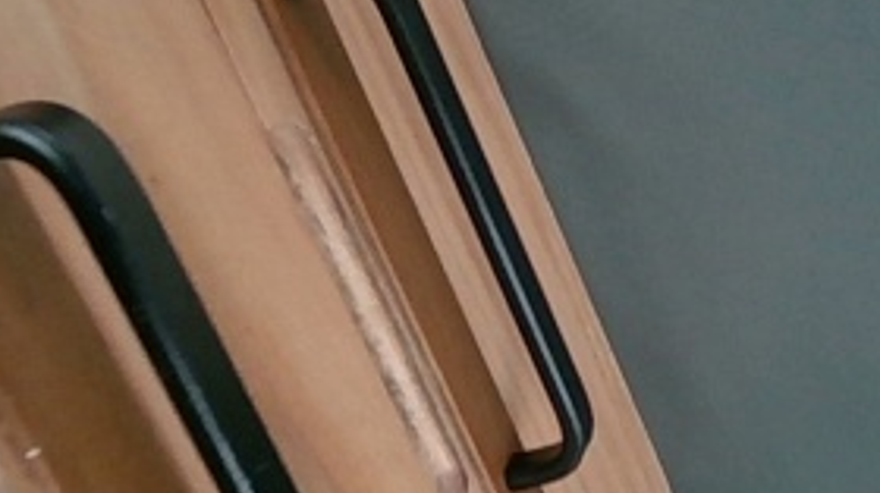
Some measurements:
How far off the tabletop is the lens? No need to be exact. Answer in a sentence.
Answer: The camera is 43 cm above the tabletop.
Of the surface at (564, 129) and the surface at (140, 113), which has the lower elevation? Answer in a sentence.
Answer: The one that's lower is the surface at (564, 129).
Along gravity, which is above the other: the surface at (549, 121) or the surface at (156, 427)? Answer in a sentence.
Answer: Of the surface at (549, 121) and the surface at (156, 427), the surface at (156, 427) is higher.
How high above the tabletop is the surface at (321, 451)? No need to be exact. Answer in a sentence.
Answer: The surface at (321, 451) is 21 cm above the tabletop.
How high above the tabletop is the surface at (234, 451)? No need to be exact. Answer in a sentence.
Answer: Relative to the tabletop, the height of the surface at (234, 451) is 28 cm.
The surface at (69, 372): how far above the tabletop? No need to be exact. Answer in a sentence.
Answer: Relative to the tabletop, the height of the surface at (69, 372) is 27 cm.
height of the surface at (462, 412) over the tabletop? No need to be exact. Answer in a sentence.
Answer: Relative to the tabletop, the height of the surface at (462, 412) is 14 cm.
